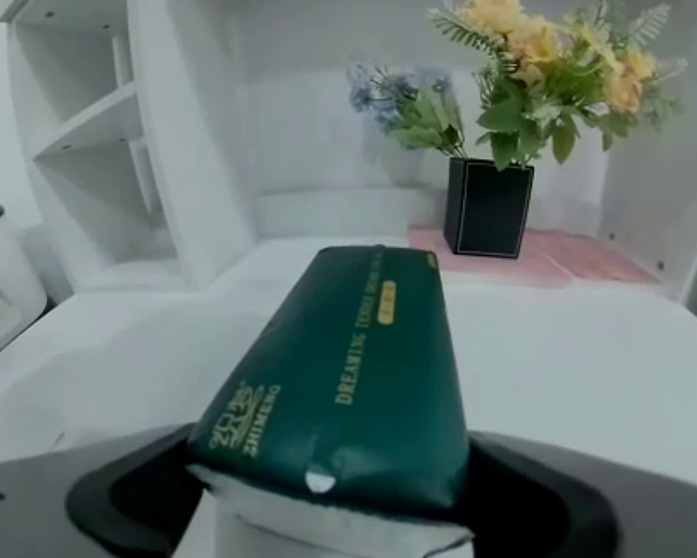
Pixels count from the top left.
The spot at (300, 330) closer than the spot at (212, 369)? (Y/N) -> Y
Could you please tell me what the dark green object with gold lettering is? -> It appears to be a soft pack of tissues.
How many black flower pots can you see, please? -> Just one.
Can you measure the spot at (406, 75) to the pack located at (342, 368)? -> approximately 0.404 m
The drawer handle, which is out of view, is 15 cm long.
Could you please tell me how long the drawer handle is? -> 15 cm.
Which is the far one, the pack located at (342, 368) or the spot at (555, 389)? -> the spot at (555, 389)
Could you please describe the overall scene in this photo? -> A gripper is holding a packaged item above a white surface, seen from close up. Behind it, an arrangement of flowers and leaves stands on a pink covering, and there are white shelves off to the left.
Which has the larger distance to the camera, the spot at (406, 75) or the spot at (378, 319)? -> the spot at (406, 75)
